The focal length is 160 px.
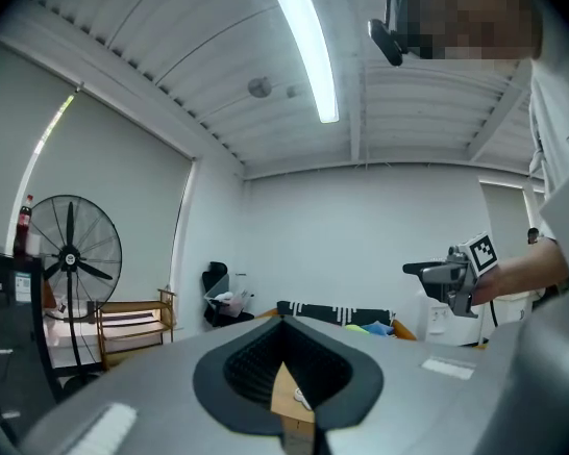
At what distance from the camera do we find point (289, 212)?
249.5 cm

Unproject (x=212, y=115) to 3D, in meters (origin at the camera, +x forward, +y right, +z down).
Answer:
(1.667, -0.900, -1.444)

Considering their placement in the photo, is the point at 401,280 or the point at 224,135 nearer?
the point at 401,280

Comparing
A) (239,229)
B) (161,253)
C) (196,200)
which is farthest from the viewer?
(239,229)

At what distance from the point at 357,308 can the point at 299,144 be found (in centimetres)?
240.8

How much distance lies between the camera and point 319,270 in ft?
6.887

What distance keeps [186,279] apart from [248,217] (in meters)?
1.473

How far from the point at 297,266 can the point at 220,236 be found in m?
1.230

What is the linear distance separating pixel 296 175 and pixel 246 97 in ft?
4.737

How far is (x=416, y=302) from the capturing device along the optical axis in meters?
1.530

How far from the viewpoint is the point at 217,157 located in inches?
87.76

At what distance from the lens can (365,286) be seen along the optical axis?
182.9cm

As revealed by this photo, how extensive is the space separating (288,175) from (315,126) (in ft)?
3.273

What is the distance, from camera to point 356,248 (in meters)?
2.001

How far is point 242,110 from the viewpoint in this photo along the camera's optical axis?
1643 millimetres

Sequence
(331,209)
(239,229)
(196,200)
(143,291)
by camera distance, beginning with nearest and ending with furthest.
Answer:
(143,291), (196,200), (331,209), (239,229)

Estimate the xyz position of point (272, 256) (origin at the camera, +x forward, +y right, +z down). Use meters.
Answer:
(2.391, -0.185, 0.452)

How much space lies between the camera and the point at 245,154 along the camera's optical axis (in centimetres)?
248.2

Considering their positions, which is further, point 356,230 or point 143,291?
point 356,230

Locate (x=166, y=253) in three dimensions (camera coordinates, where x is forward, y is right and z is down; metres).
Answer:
(1.600, -1.421, 0.297)

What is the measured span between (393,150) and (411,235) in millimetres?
1251

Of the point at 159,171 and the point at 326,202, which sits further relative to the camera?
the point at 326,202

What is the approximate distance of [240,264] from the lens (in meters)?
2.553
